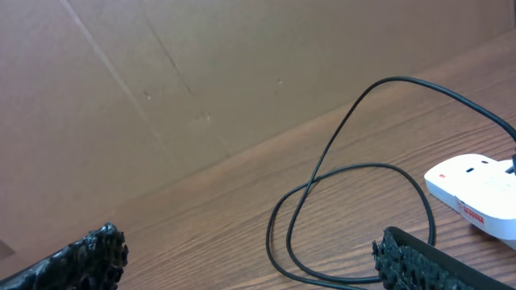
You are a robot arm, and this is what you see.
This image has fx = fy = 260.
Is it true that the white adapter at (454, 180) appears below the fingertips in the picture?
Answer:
no
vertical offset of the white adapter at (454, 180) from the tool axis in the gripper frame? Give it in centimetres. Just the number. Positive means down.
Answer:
7.5
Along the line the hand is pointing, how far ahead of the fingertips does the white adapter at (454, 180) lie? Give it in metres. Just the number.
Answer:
0.159
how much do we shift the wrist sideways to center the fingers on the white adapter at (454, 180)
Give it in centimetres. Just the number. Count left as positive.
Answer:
-20.5
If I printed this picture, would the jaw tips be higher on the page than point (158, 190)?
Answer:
no
